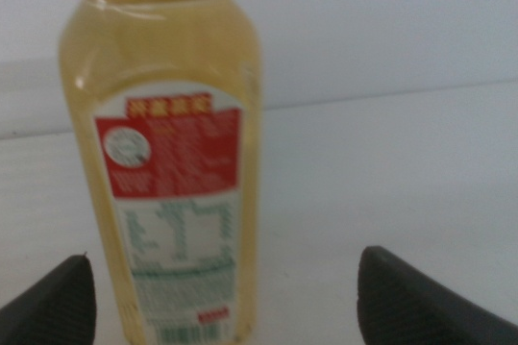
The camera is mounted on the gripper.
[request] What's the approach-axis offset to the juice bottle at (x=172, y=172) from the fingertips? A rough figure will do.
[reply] 21mm
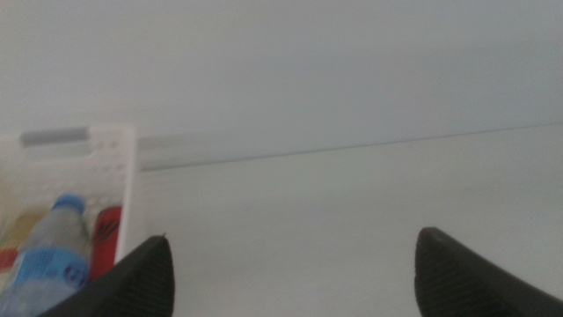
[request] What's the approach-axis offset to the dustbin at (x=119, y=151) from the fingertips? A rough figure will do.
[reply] 341mm
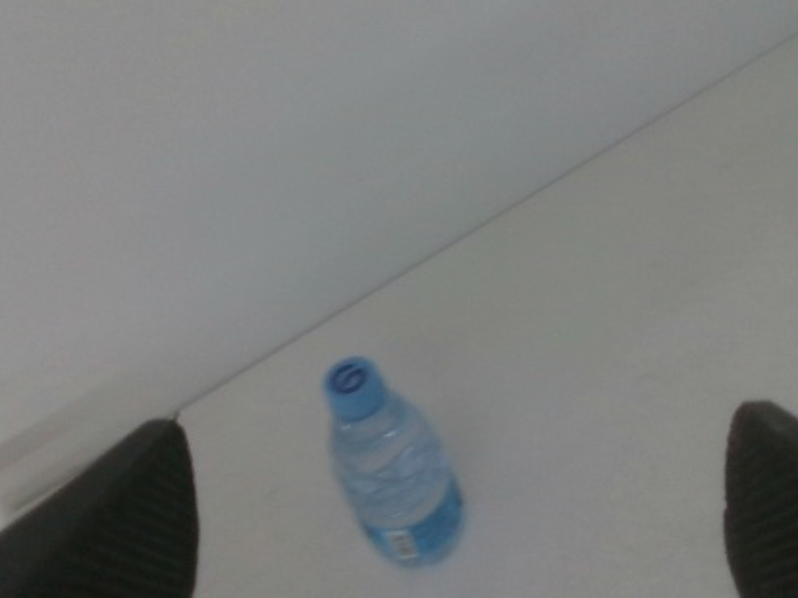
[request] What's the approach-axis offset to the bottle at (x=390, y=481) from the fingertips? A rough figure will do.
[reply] 308mm
